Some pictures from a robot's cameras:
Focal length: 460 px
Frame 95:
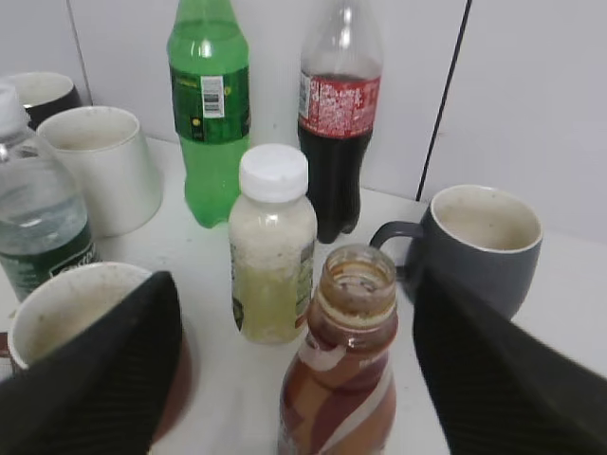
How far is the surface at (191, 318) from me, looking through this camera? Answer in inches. Approximately 13.6 inches.
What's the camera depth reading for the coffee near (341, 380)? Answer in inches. Approximately 7.5 inches.
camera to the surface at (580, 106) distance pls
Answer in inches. Approximately 14.7 inches.
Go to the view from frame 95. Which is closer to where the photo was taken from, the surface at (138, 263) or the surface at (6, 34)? The surface at (138, 263).
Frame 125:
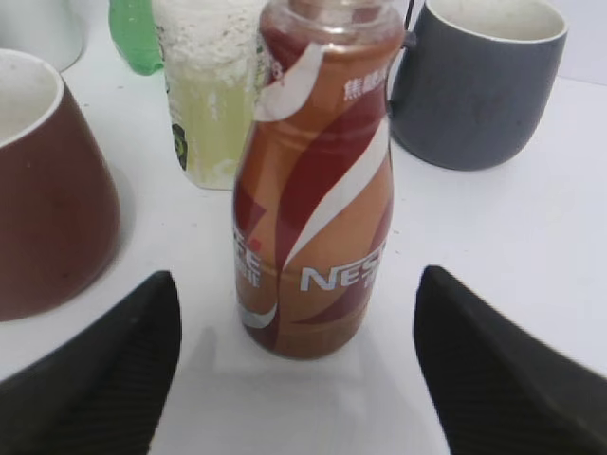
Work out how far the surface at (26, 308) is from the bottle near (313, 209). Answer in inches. Approximately 5.1 inches.
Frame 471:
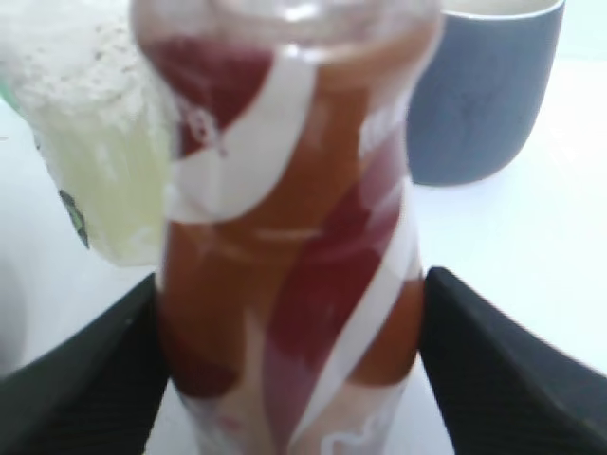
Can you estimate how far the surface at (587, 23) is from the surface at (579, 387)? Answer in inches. Approximately 12.7 inches.
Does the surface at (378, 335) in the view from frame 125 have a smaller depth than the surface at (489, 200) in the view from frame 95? Yep.
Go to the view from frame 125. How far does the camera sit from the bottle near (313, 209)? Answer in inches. Approximately 5.3 inches.
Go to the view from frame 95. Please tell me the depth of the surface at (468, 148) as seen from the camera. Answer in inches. Approximately 16.8 inches.
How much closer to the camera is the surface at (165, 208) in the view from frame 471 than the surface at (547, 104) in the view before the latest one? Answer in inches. 6.8 inches.
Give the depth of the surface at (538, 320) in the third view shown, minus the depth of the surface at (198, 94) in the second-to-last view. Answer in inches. -1.6 inches.
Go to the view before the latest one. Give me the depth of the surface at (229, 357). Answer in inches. Approximately 7.4 inches.
